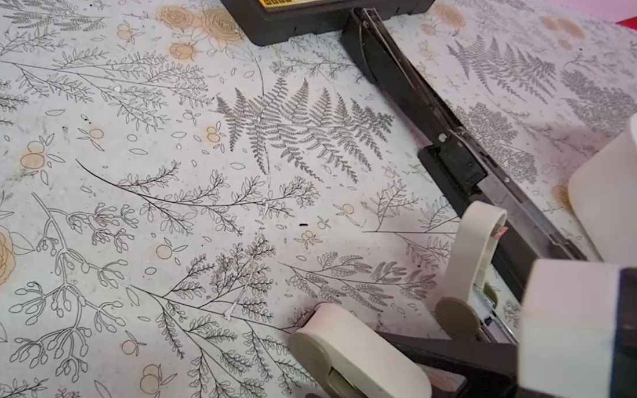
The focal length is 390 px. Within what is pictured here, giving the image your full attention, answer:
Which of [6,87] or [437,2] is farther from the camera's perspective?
[437,2]

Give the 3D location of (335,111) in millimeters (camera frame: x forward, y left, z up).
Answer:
(343, -10, 66)

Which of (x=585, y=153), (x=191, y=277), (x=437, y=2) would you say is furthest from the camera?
(x=437, y=2)

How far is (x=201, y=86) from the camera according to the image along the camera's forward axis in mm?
295

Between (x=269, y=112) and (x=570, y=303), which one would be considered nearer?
(x=570, y=303)

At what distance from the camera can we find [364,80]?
15.15 inches

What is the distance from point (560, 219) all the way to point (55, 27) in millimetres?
432

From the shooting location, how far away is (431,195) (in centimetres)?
33.4

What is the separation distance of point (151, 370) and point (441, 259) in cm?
21.2

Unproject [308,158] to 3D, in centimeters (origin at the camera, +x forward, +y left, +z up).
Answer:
(30.1, 1.0, 2.7)

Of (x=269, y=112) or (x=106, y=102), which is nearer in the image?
(x=106, y=102)

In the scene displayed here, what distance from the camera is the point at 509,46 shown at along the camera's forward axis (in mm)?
537

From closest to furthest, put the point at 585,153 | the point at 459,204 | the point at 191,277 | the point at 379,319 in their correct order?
1. the point at 191,277
2. the point at 379,319
3. the point at 459,204
4. the point at 585,153

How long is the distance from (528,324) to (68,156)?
0.24 meters

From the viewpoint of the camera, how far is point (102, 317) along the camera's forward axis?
0.18 m

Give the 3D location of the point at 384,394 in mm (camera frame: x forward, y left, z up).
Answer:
(183, -29, -86)

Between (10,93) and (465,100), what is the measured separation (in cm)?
39.4

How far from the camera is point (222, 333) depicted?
20.0 cm

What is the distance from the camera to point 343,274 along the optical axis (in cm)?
25.6

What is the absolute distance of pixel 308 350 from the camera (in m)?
0.20

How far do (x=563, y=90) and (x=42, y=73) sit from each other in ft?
1.75

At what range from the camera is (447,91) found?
16.92 inches

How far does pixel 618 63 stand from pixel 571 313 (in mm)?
627
